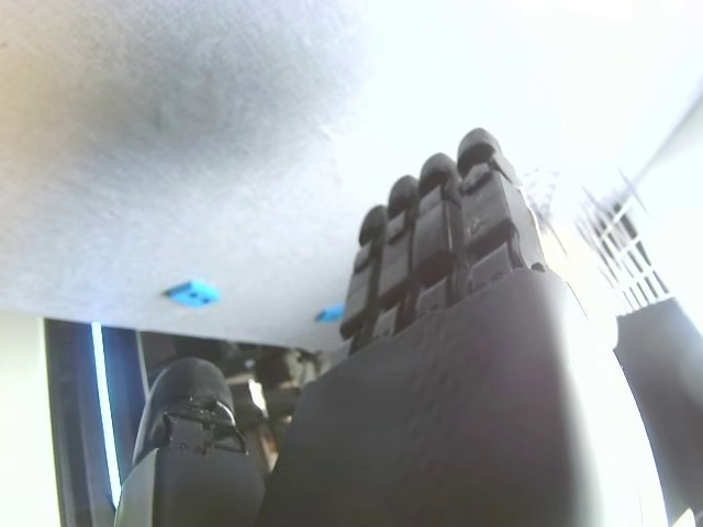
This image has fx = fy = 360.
<question>I'd like to know the distance between the point at (292, 220) and the point at (442, 80). Report lengths in cm.</question>
<answer>15.5 cm</answer>
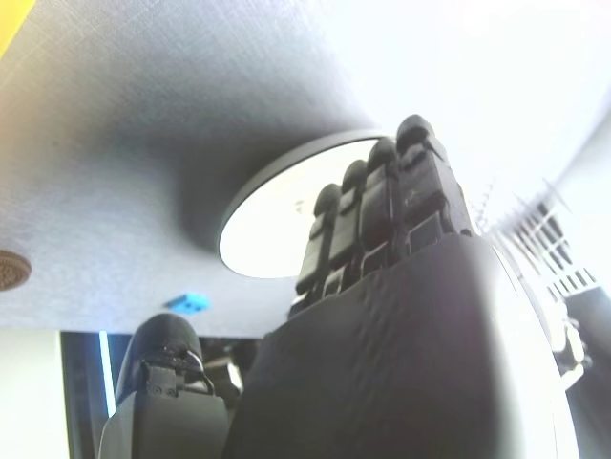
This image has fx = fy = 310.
<question>I'd like to know the distance between the point at (369, 121) and the point at (114, 130). Report lengths in cm.</question>
<answer>15.8 cm</answer>
